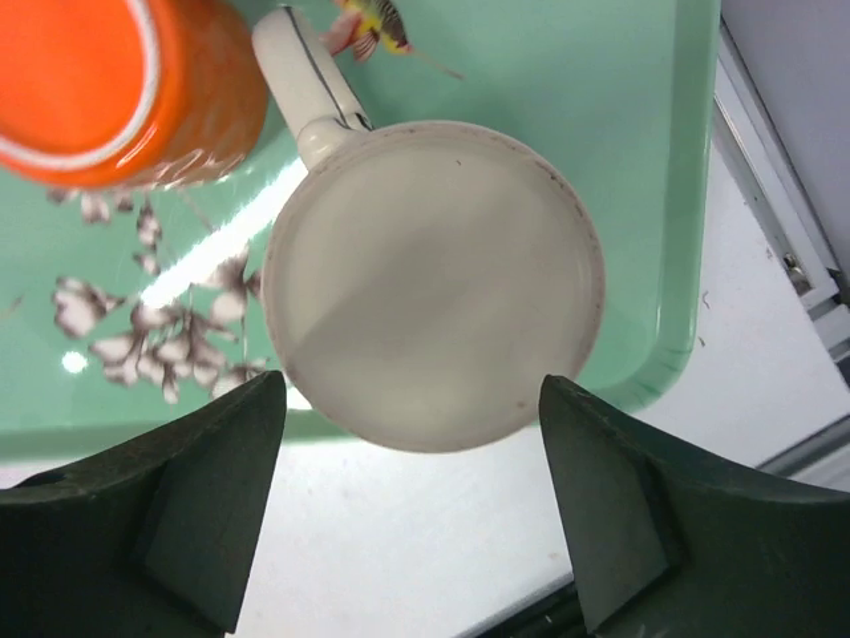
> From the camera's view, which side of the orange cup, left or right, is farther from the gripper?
Left.
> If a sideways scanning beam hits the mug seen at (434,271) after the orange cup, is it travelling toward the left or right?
Right.
